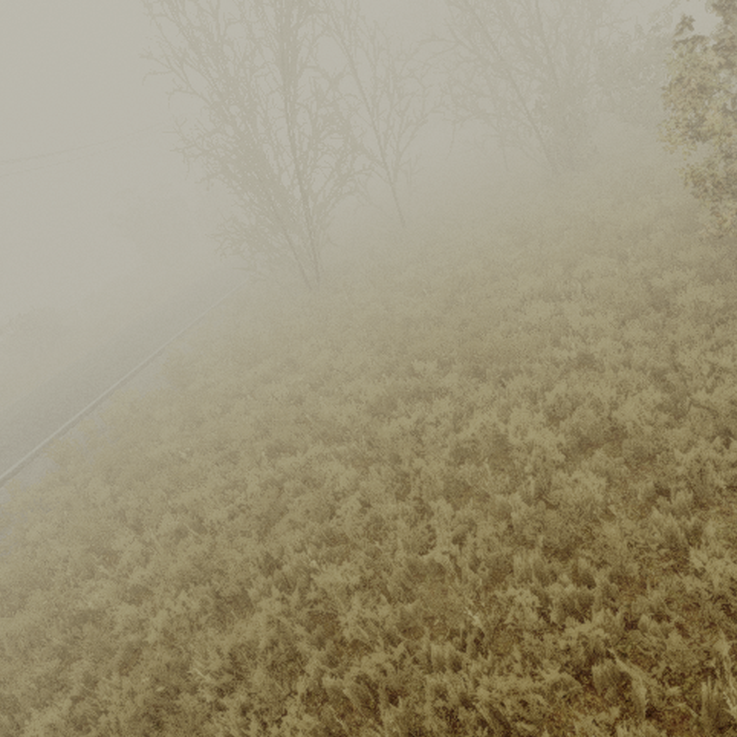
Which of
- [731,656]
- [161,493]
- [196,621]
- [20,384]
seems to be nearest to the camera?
[731,656]

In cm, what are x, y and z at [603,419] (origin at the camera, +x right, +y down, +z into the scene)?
(294, 65, 616)

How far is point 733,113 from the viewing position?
23.6 ft

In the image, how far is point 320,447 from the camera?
8018 mm

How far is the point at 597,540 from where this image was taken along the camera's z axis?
15.4 feet

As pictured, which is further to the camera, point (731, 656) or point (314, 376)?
point (314, 376)

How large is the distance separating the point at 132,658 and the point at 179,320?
1790cm

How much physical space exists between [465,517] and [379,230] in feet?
60.4

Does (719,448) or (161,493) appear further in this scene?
(161,493)

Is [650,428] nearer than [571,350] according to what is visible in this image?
Yes

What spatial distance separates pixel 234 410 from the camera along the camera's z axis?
33.1 ft

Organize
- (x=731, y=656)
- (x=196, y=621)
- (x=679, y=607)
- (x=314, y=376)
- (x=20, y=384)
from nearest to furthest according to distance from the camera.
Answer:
1. (x=731, y=656)
2. (x=679, y=607)
3. (x=196, y=621)
4. (x=314, y=376)
5. (x=20, y=384)

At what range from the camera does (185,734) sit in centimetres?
413

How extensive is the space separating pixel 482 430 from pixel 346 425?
2.67 metres

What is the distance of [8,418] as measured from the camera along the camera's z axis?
1762cm

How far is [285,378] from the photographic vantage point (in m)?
11.4

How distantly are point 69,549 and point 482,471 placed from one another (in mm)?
6860

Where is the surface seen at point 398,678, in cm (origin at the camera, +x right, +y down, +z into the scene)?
(26, 274, 430)

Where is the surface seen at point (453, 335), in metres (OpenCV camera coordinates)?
(1.64, -0.64, 9.54)

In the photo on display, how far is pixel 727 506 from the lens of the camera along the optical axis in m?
4.69

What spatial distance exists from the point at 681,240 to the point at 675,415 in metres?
4.45

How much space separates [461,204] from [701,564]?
1834cm

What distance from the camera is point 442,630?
4.68 meters
